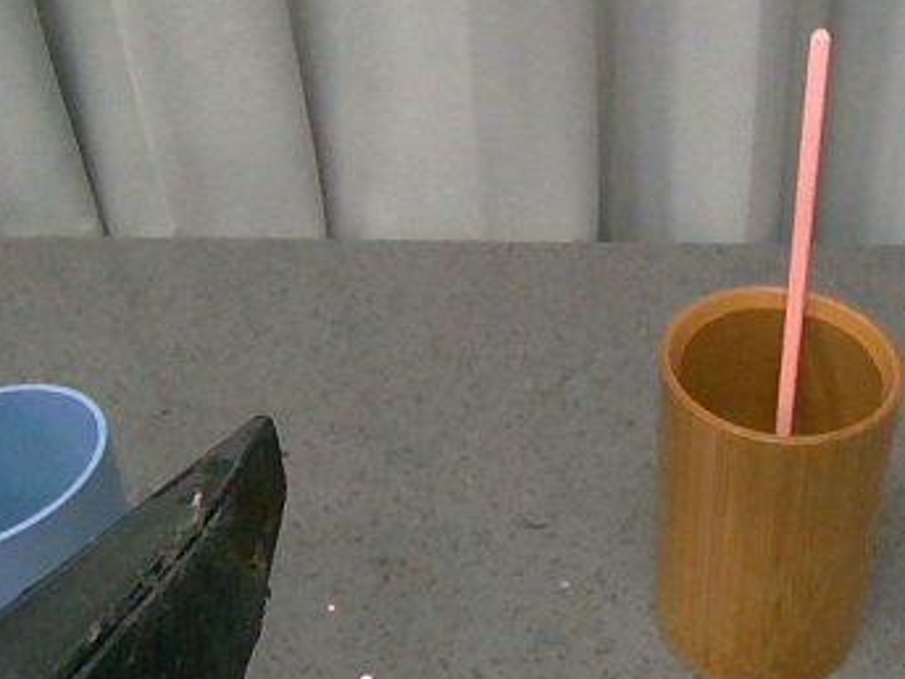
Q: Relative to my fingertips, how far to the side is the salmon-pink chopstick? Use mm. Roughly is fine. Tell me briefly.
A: 67 millimetres right.
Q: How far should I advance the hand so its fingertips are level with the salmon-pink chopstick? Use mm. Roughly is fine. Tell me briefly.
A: Approx. 280 millimetres.
